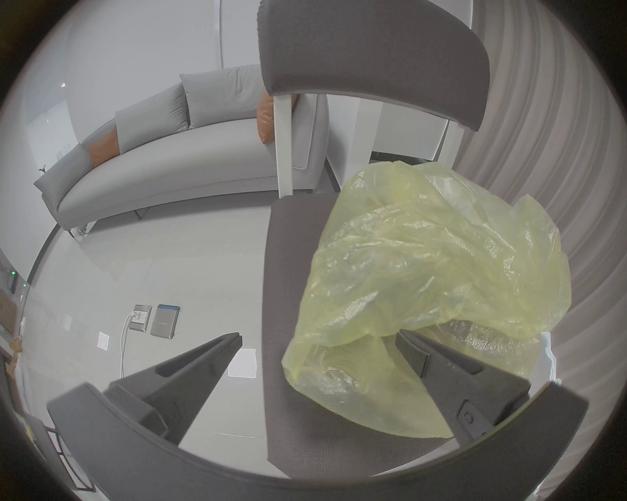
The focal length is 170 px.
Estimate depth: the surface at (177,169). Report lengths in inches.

24.6

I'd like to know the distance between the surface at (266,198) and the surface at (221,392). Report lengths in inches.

39.2

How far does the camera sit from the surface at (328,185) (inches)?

43.8

